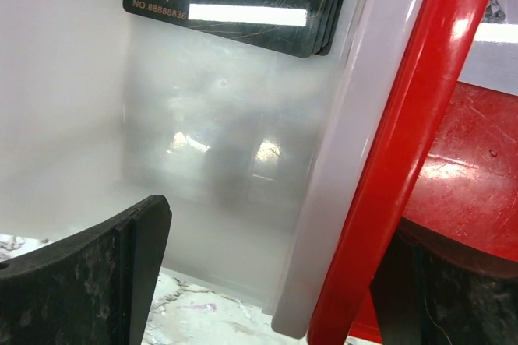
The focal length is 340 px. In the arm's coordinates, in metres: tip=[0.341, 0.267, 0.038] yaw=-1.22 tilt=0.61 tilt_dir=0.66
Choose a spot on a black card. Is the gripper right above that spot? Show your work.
Black card: at (259, 8)
Going straight down, the gripper lands at: (271, 186)
Offset right in the picture ≈ -0.001 m
Offset up in the picture ≈ 0.080 m
Picture right, in the arm's axes = (cos(yaw), sin(yaw)) = (cos(-1.22), sin(-1.22)) = (0.344, -0.939)
Picture up, in the arm's axes = (-sin(yaw), cos(yaw)) = (0.939, 0.344)
Move = offset right * picture right + offset up * picture up = -0.001 * (0.344, -0.939) + 0.080 * (0.939, 0.344) = (0.075, 0.028) m
New position = tip + move = (0.341, 0.267) + (0.075, 0.028) = (0.416, 0.295) m
Length of the move = sqrt(0.075^2 + 0.028^2) = 0.080 m
Lined up (within 0.02 m)? 0.080 >= 0.02, so no
